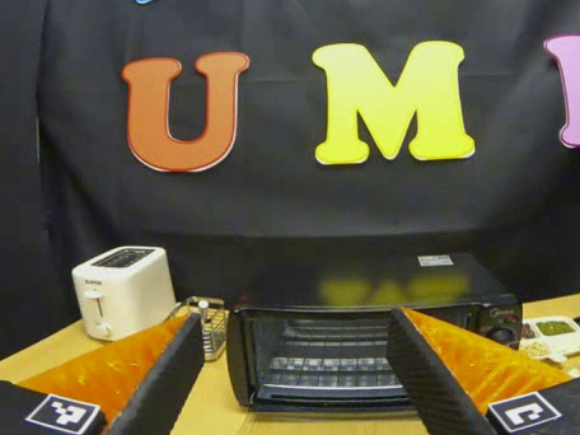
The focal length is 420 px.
As the crow flies, the black electric oven at [369, 317] to the white toaster at [124, 290] is 41.6 centimeters.
The black electric oven at [369, 317] lies at roughly 40.6 centimeters from the camera.
Ranking pixel [524, 267] and pixel [350, 356] by depth, the farther comes out as pixel [524, 267].
In the depth comparison of the white toaster at [124, 290] and pixel [486, 96], the closer one is the white toaster at [124, 290].
The photo places pixel [96, 312] at a depth of 62.2 centimeters.
